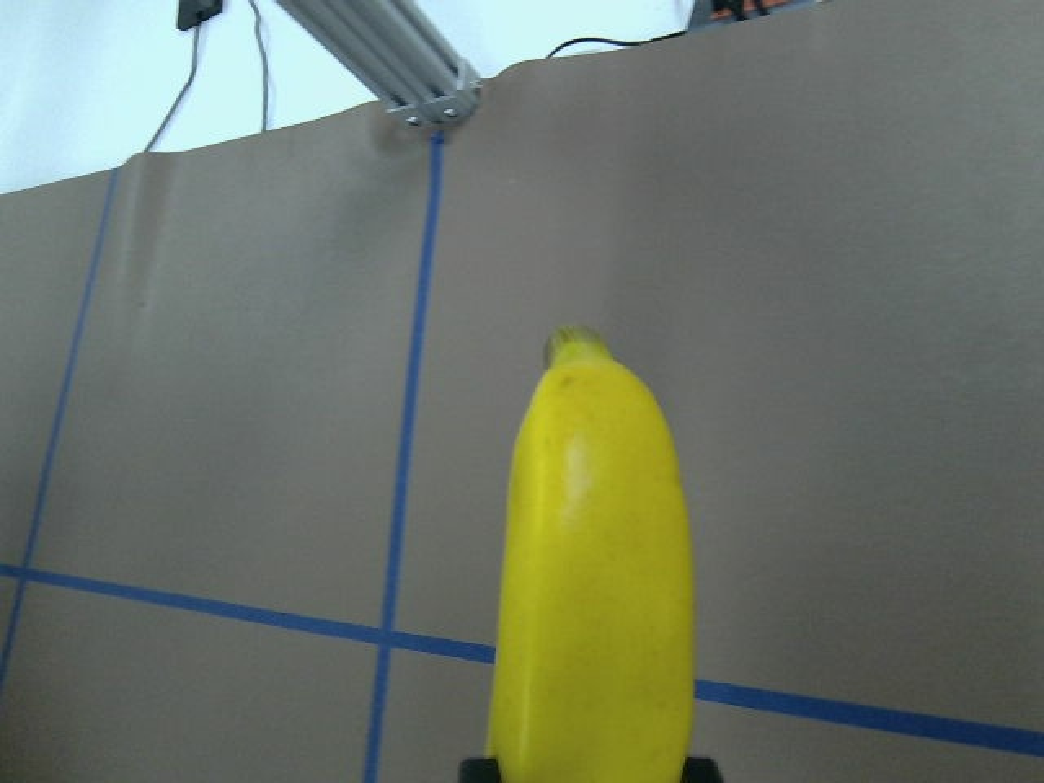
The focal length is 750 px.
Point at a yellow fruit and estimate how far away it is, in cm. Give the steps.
Location: (592, 676)
Opposite edges: (505, 552), (691, 567)
Apparent span = sqrt((691 - 505)^2 + (567 - 552)^2) = 187 px
Physical span: about 3.4 cm
Depth = focal length * physical span / apparent span = 750 * 3.4 / 187 = 13.6 cm
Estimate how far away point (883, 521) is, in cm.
36.7
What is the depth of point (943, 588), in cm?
34.9
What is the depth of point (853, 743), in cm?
35.0
